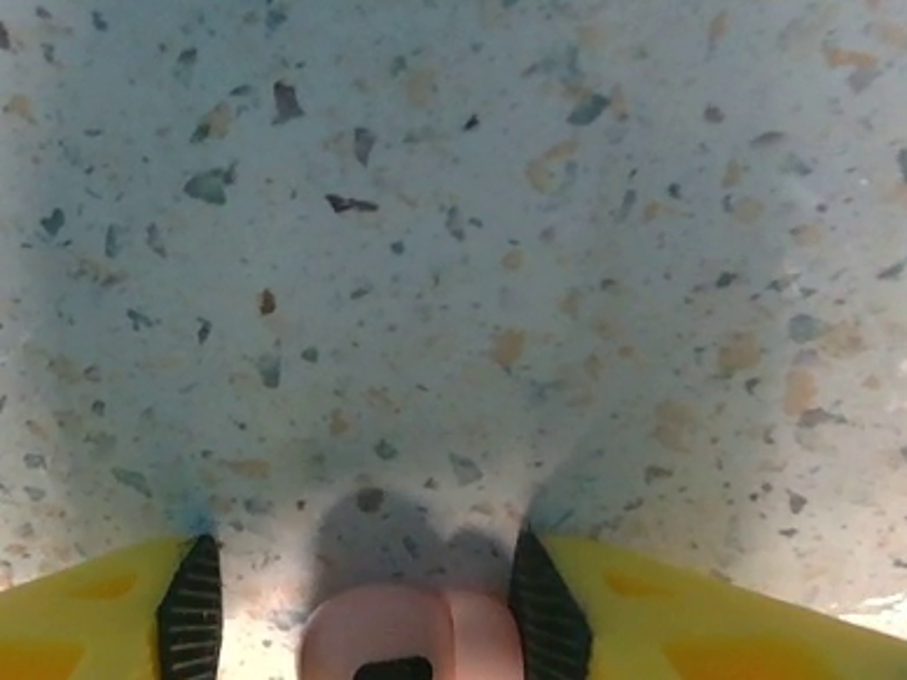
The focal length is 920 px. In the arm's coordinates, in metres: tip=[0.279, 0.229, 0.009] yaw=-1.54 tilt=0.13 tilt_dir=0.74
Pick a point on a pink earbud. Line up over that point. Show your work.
Pink earbud: at (396, 669)
Where the gripper would land: (365, 585)
Offset right in the image ≈ 0.003 m
Offset up in the image ≈ 0.001 m
Image right, in the arm's axes = (cos(yaw), sin(yaw)) = (cos(-1.54), sin(-1.54)) = (0.031, -1.000)
Image up, in the arm's axes = (-sin(yaw), cos(yaw)) = (1.000, 0.031)
Move = offset right × image right + offset up × image up = 0.003 × (0.031, -1.000) + 0.001 × (1.000, 0.031) = (0.001, -0.003) m
Target = tip + move = (0.279, 0.229) + (0.001, -0.003) = (0.280, 0.226) m
Length of the move = √(0.001² + (-0.003)²) = 0.003 m
Lined up to begin with (within 0.02 m)? 0.003 < 0.02, so yes
